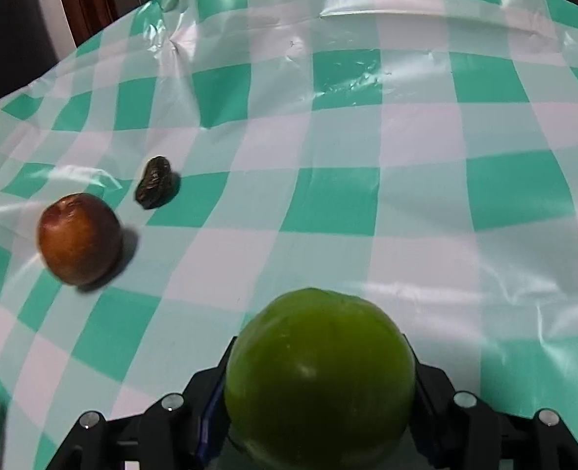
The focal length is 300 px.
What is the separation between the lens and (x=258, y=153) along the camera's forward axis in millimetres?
233

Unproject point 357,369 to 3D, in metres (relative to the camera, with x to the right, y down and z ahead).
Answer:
(0.017, 0.033, 0.069)

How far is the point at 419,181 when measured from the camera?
171mm

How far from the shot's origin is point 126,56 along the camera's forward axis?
26.4cm

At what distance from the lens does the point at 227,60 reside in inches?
9.47

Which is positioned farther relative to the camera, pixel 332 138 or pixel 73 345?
pixel 332 138

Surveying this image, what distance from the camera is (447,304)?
12.5cm

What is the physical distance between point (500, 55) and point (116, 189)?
36.6 centimetres

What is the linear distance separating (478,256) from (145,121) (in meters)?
0.311

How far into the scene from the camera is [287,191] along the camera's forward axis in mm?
204

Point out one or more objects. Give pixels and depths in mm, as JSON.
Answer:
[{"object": "green round fruit", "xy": [319, 390], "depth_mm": 66}, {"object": "small dark shrivelled fruit", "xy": [154, 182], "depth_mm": 227}]

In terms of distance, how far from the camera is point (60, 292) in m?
0.189

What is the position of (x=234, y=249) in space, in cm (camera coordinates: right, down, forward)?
(-3.2, 0.8, 17.9)

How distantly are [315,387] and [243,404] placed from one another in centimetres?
2.2

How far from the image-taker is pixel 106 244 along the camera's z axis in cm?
17.5

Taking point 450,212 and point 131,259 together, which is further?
point 131,259

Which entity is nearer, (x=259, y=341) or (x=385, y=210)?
(x=259, y=341)

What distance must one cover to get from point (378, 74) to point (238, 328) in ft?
0.689
